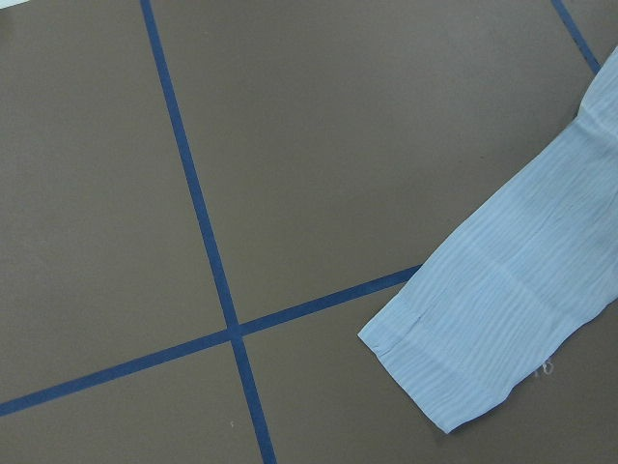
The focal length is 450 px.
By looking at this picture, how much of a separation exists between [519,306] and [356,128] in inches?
8.30

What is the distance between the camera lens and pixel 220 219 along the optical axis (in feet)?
1.304

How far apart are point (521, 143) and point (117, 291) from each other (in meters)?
0.383

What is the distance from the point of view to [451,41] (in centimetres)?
44.5

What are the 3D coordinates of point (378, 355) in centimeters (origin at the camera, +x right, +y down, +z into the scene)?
(5.5, 9.7, 36.3)

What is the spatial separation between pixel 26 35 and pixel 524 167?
506 mm

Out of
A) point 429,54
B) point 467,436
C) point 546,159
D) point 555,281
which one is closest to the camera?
point 467,436

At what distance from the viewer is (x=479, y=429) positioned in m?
0.347

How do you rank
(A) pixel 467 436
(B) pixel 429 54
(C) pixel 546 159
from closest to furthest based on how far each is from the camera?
(A) pixel 467 436 < (C) pixel 546 159 < (B) pixel 429 54

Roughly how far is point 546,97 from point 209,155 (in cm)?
32.3

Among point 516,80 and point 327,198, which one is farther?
point 516,80

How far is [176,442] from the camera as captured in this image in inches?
13.68

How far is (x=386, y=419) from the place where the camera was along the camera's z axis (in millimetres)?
350

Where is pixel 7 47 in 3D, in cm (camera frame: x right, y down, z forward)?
(-30.6, -18.9, 45.1)

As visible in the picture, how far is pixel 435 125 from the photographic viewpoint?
1.376ft

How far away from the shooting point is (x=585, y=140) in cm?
41.1

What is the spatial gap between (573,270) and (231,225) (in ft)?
0.967

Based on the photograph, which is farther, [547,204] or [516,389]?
[547,204]

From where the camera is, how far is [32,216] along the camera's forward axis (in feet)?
1.313

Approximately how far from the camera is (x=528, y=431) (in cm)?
34.6

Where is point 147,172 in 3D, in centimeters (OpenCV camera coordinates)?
(-14.8, -5.7, 41.1)

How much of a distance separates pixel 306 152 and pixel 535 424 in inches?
11.55

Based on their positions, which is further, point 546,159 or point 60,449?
point 546,159
